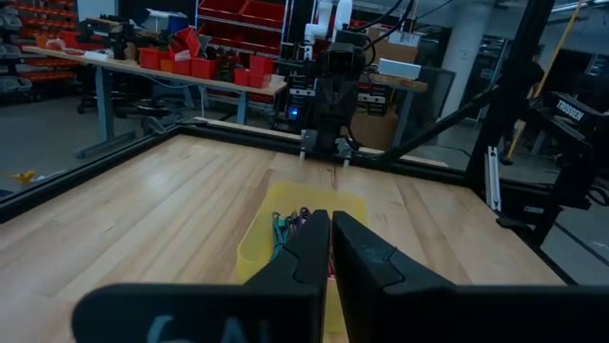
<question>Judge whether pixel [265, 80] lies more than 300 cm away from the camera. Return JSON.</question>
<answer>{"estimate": false}</answer>
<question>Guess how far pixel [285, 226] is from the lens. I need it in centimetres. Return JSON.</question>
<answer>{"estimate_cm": 42.6}</answer>
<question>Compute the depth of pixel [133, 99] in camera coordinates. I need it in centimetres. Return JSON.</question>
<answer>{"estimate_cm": 368.4}</answer>
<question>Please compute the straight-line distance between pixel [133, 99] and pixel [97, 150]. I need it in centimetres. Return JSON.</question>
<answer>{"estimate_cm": 117.7}</answer>
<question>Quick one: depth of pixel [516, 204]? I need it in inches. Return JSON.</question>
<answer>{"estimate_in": 29.3}</answer>
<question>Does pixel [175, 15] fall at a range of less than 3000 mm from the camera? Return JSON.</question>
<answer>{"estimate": false}</answer>
